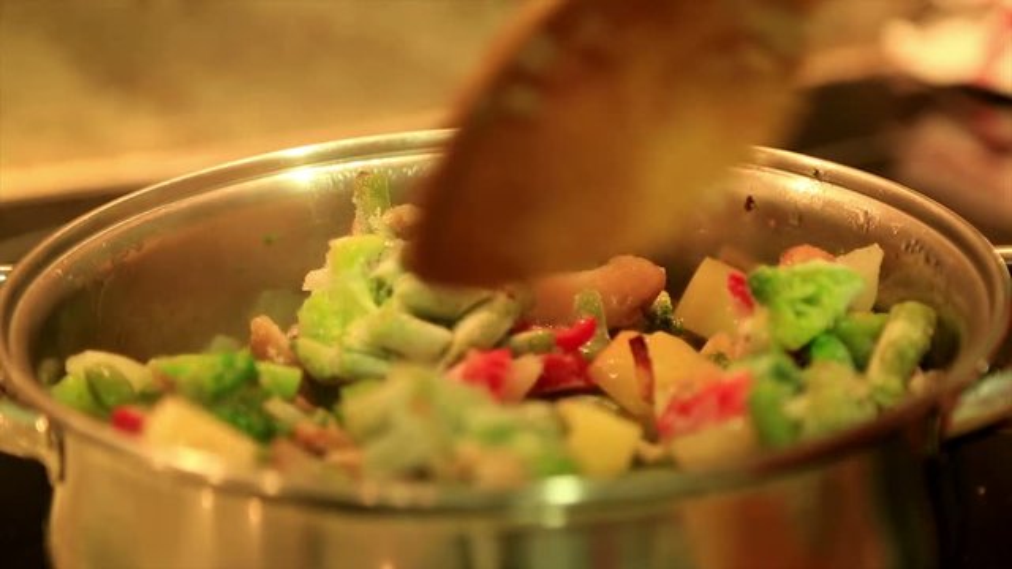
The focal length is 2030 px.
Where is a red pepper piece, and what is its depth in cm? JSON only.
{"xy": [706, 406], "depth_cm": 42.6}
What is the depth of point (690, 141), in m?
0.43
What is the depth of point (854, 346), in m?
0.48
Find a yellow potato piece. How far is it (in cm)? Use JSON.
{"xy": [664, 372], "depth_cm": 46.8}
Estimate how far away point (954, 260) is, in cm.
47.7
